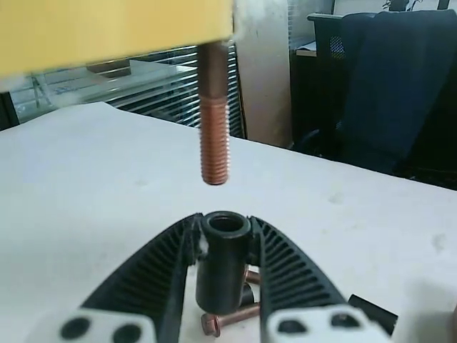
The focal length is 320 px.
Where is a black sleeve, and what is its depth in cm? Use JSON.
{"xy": [222, 261], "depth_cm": 12.2}
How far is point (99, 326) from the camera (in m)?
0.072
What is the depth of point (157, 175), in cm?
44.3
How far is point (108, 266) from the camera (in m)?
0.302
